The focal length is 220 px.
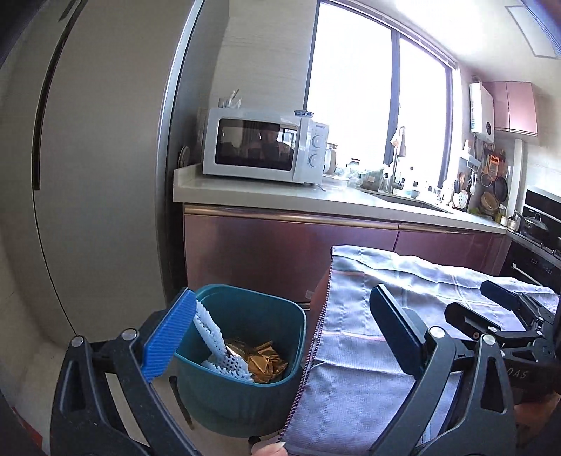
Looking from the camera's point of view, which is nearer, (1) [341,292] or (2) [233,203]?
(1) [341,292]

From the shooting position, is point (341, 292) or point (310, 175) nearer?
point (341, 292)

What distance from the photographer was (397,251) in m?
0.70

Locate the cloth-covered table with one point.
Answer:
(354,350)

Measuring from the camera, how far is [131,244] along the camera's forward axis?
44.9cm

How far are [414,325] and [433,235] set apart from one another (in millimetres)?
860

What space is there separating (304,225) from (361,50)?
132.9 centimetres

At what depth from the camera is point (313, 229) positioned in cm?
60.7

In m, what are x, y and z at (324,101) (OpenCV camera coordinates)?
(0.247, -0.736, 1.109)

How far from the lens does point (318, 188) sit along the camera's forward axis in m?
0.78

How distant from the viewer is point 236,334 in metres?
0.36

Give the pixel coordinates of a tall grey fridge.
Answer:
(87,175)

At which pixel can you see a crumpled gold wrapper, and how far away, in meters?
(261,361), 0.299 meters

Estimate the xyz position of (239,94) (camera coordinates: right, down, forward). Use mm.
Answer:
(-213, -652, 913)

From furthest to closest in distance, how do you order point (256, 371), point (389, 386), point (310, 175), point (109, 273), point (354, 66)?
point (354, 66), point (310, 175), point (109, 273), point (256, 371), point (389, 386)

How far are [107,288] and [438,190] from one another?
209.6 centimetres

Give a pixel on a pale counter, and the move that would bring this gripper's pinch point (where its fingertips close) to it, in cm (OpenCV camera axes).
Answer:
(280, 196), offset (-0.5, -11.4, 43.6)

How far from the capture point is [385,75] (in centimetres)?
109.9

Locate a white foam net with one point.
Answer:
(210,333)

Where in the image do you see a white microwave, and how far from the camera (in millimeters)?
[263, 146], 698 millimeters

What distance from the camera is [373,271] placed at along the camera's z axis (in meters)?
0.36

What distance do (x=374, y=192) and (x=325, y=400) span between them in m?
1.12

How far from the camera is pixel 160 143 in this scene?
0.41 m
